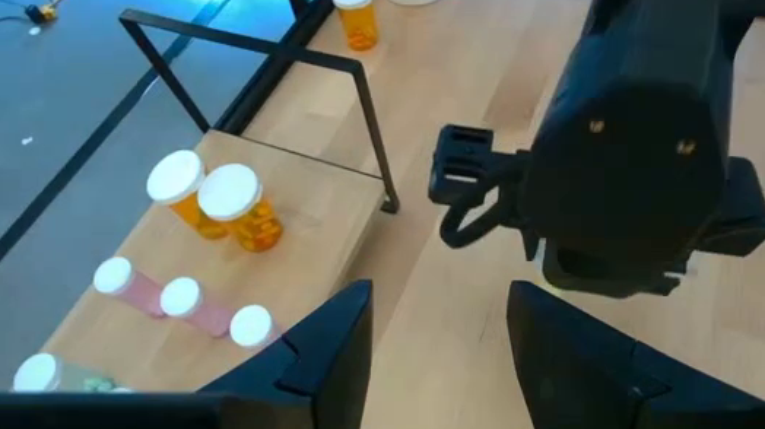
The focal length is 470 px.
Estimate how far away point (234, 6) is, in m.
2.071
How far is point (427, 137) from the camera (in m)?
0.492
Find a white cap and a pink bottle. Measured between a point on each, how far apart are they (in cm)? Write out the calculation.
White cap: at (229, 191), depth ≈ 34.3 cm
Pink bottle: at (120, 280), depth ≈ 32.3 cm
Difference across the image ≈ 9.3 cm
Depth difference = 34.3 − 32.3 = 2.0 cm
Distance = √(difference across the image² + depth difference²) = √(9.3² + 2.0²) = 9.5 cm
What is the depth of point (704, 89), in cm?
12.6
